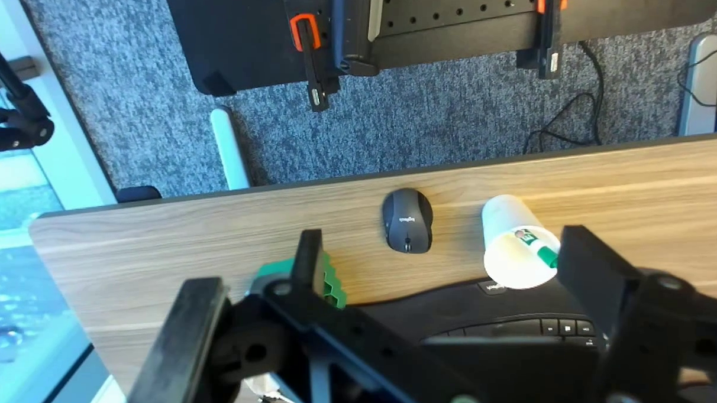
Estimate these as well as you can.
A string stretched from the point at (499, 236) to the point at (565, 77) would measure 92.3 cm.
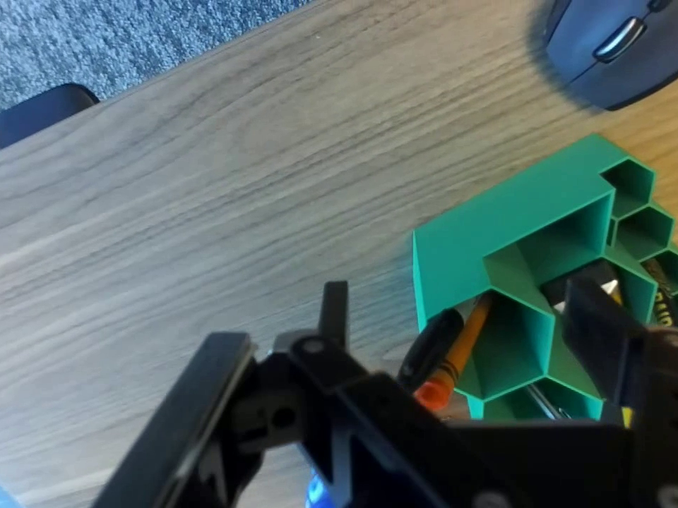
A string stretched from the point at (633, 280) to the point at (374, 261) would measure 13.2 cm.
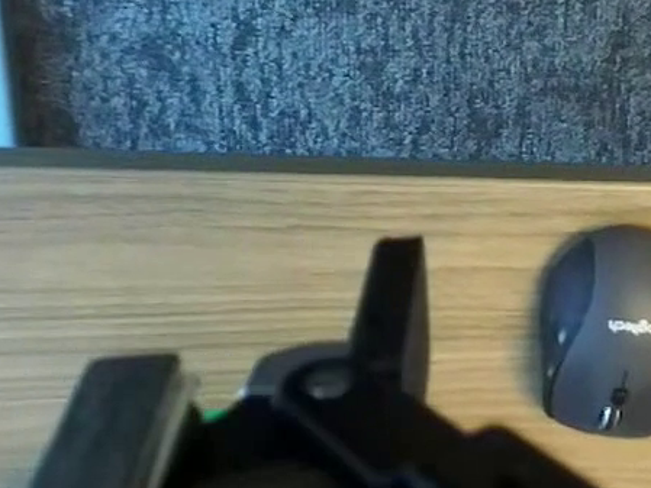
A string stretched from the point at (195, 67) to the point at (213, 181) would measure 81.0 cm.
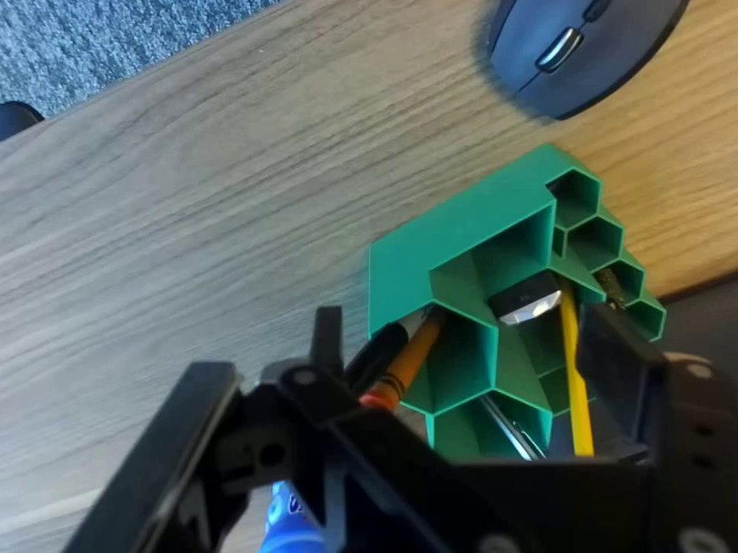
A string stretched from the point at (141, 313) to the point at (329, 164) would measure 14.4 cm.
